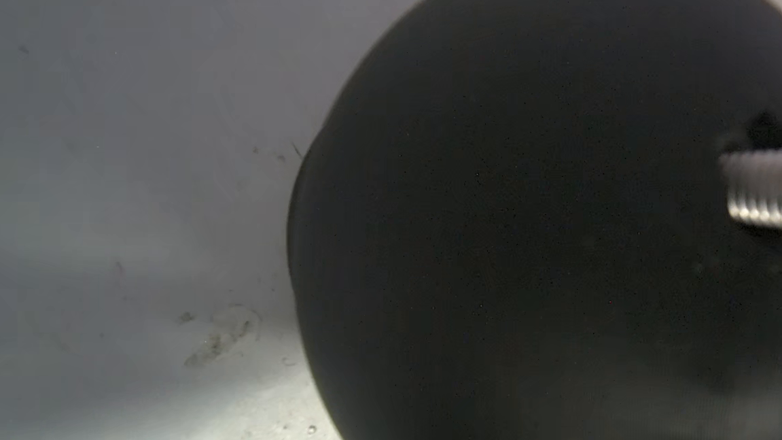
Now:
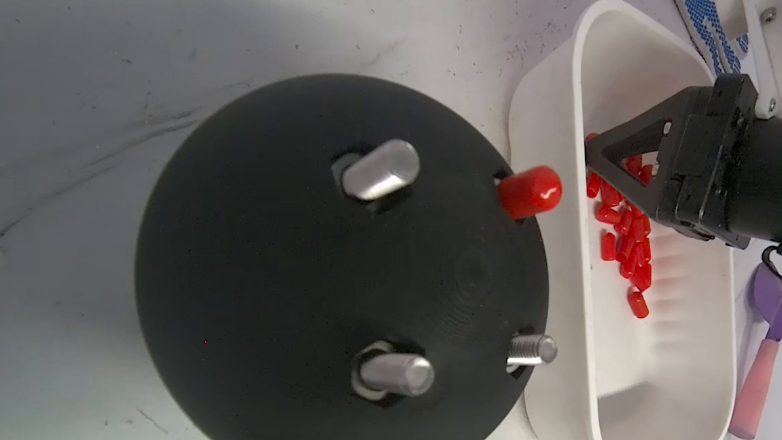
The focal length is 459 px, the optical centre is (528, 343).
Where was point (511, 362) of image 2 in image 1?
moved
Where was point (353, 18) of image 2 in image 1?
out of view
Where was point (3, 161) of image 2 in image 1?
out of view
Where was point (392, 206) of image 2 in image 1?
moved
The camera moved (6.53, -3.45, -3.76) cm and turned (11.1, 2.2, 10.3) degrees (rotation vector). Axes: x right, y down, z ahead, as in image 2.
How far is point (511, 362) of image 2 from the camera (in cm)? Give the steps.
Same point in image 1: it moved, so can't triangulate
Estimated depth ≈ 12.8 cm
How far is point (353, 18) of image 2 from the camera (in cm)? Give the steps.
Same point in image 1: out of view, so can't triangulate
Estimated depth ≈ 21.1 cm
